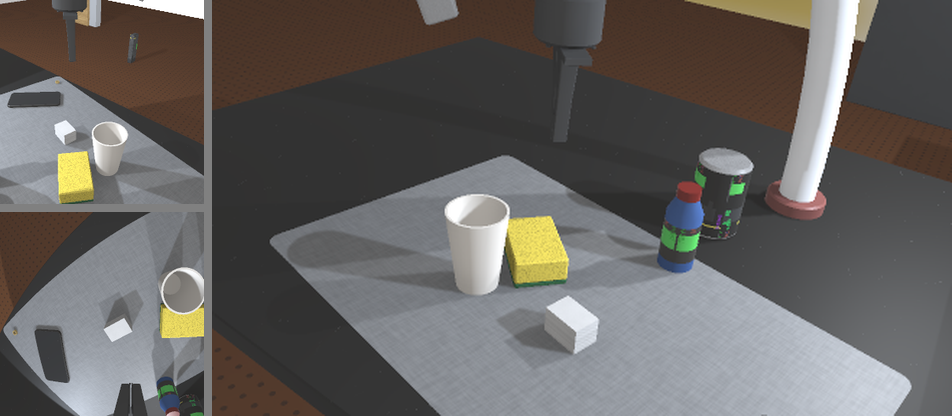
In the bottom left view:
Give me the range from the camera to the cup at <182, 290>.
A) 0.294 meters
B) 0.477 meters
A
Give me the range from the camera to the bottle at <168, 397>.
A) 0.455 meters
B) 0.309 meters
B
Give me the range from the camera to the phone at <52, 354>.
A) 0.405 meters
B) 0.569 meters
A
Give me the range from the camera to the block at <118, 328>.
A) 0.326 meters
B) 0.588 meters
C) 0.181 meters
A
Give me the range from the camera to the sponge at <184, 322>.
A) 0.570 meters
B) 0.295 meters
B
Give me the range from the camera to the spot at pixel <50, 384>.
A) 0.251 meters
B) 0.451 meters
B
